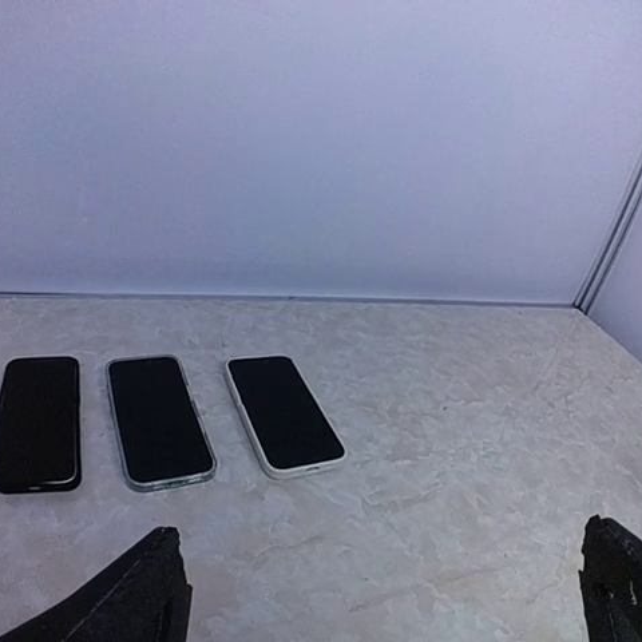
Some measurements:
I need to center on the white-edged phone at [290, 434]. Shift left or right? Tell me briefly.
The white-edged phone at [290, 434]? left.

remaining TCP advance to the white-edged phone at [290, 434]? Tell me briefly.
251 mm or so.

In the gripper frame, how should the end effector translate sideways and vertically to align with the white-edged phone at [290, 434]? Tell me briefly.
It's 75 mm to the left and 174 mm down.

